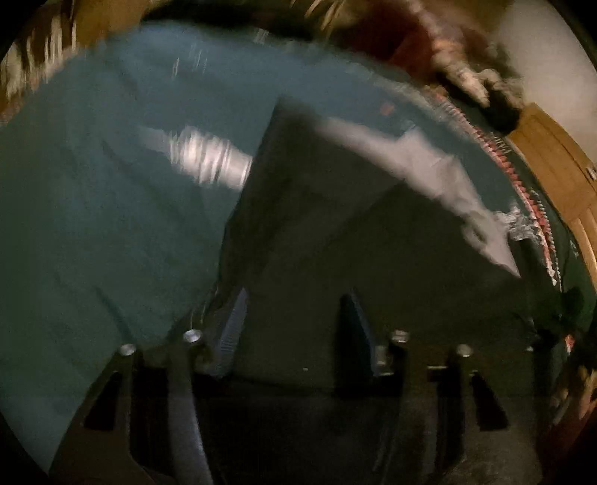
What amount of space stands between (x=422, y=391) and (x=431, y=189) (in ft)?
0.789

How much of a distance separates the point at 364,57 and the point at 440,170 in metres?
0.713

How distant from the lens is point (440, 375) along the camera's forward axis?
2.36 inches

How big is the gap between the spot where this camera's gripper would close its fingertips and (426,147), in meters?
0.300

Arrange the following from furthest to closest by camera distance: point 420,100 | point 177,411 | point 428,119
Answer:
point 420,100
point 428,119
point 177,411

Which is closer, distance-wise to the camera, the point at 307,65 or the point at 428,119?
the point at 307,65

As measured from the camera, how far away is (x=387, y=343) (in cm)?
8.0

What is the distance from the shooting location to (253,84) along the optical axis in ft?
0.672

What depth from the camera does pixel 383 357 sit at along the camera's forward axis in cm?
7.3

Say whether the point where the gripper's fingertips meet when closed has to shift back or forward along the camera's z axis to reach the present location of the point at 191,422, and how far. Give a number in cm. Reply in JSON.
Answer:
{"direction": "back", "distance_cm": 8.8}

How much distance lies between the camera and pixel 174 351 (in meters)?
0.069

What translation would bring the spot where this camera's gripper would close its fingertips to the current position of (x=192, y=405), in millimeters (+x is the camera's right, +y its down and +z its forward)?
(-29, 14, -82)

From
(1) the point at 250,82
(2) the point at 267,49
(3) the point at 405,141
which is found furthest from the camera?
(2) the point at 267,49

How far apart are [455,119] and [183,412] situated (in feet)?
3.090

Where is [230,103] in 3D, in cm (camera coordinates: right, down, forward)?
(-5.7, -11.8, 17.2)

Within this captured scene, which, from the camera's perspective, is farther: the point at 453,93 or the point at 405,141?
the point at 453,93

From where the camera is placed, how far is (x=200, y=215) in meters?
0.115

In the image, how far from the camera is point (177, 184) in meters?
0.117

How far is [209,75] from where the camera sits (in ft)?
0.627

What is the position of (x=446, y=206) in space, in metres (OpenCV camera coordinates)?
(0.184, -0.039, 0.233)

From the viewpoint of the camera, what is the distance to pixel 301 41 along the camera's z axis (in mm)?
448

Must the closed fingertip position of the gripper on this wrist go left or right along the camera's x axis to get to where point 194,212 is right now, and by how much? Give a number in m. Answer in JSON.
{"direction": "left", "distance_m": 0.053}

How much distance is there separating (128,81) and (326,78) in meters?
0.280

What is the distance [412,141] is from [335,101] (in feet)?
0.399

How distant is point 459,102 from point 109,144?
1519 millimetres

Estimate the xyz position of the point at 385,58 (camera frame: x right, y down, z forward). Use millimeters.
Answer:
(497, -985, 900)

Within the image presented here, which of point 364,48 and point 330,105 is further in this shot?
point 364,48
